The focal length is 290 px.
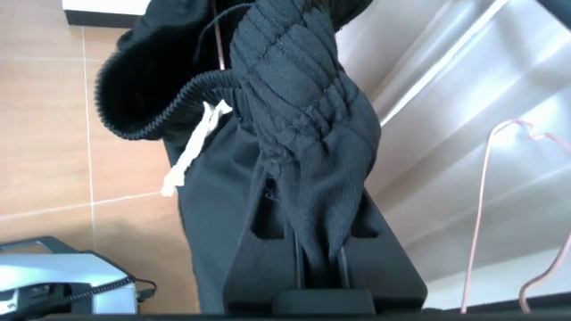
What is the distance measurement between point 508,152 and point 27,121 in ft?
5.398

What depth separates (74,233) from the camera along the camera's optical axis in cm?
106.5

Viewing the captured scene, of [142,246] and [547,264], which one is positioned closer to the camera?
[547,264]

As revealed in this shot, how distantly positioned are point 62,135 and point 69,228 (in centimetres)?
42.2

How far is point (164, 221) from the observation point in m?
1.227

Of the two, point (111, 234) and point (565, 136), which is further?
point (111, 234)

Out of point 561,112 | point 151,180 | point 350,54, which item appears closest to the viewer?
point 561,112

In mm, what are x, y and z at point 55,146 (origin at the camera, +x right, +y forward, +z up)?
(-955, 1192, 63)

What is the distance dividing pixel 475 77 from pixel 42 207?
143.2 centimetres

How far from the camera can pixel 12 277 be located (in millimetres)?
904

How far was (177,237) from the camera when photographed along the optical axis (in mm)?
1214

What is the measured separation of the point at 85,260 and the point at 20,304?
0.206 metres

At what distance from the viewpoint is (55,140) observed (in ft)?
3.949

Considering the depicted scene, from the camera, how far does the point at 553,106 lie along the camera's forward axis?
46.4 centimetres

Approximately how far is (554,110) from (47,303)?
4.535 feet

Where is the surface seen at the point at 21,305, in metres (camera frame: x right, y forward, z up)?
(-0.821, 0.892, -0.452)

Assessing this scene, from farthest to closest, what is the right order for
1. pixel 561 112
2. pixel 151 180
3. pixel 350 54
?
pixel 151 180, pixel 350 54, pixel 561 112

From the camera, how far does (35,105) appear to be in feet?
4.026

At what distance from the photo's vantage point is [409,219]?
79.0 centimetres

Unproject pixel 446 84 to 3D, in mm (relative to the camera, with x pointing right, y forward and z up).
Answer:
(368, 642, 174)

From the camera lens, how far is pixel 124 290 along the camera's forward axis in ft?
2.960

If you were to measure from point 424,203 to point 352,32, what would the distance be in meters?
0.532

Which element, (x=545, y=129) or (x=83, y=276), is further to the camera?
(x=83, y=276)
